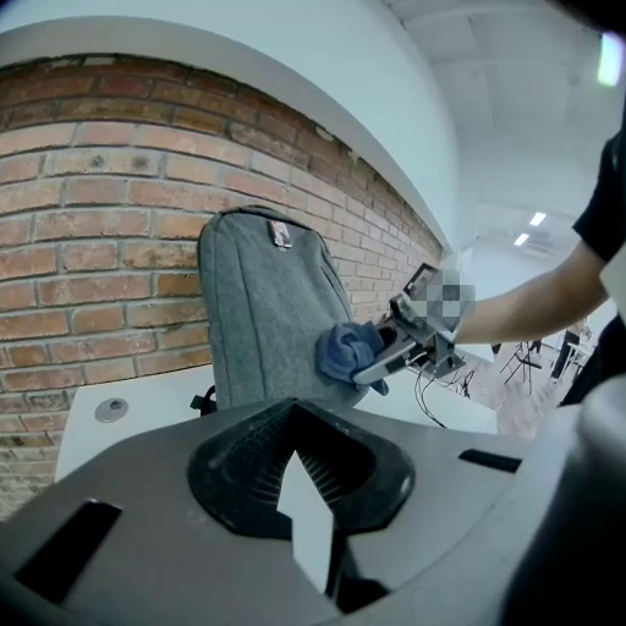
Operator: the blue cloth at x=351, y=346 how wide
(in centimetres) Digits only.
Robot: 7.2
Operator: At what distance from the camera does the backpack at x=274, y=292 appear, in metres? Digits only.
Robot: 0.269
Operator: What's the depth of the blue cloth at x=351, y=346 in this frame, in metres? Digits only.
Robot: 0.244
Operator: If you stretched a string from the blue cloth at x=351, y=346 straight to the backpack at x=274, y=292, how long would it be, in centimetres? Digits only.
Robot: 13.4
